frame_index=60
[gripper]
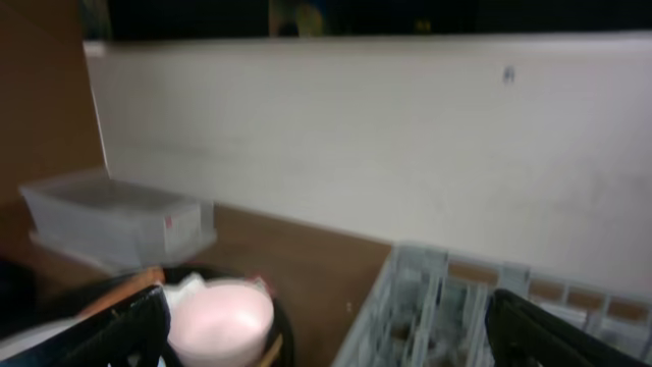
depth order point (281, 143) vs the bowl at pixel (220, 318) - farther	point (281, 143)
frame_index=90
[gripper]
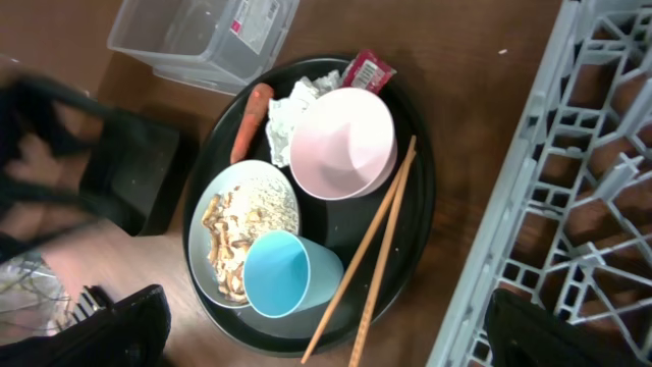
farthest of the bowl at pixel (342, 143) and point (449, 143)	the bowl at pixel (342, 143)
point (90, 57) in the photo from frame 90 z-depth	82.8 cm
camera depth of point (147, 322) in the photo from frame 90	8.4 cm
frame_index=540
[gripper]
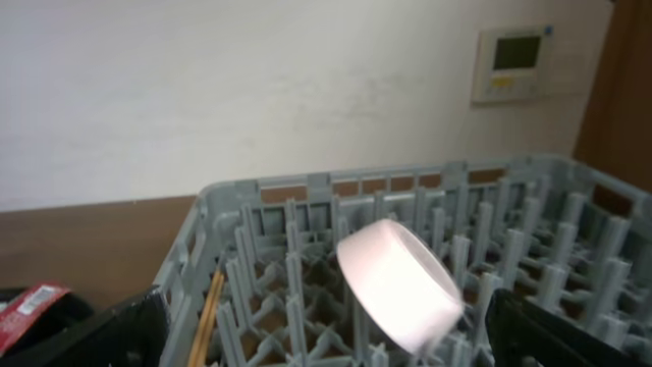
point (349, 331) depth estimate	31.4 cm
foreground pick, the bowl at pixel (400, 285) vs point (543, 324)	point (543, 324)
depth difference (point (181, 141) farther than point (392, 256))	35.3 cm
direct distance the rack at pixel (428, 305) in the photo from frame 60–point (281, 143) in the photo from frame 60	46.4 cm
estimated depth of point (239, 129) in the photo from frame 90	46.4 cm
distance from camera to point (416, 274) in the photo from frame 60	46.0 cm
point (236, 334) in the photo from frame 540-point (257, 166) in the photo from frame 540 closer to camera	point (236, 334) in the photo from frame 540
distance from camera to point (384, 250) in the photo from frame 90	31.7 cm
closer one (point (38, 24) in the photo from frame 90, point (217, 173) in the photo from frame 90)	point (217, 173) in the photo from frame 90
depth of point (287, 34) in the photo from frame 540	54.6 cm
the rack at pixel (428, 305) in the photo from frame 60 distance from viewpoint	39.8 cm
